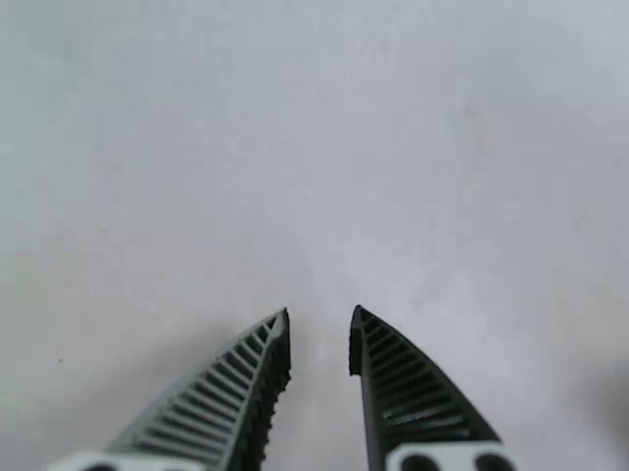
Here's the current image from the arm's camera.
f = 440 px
Checking pixel (208, 417) against pixel (281, 398), the one with less depth is pixel (208, 417).
Pixel (66, 105) and pixel (499, 368) sit about 0.17m from each other.
The camera sees pixel (11, 390) at a depth of 0.14m.
Pixel (4, 130) appears at a camera distance of 0.15m.
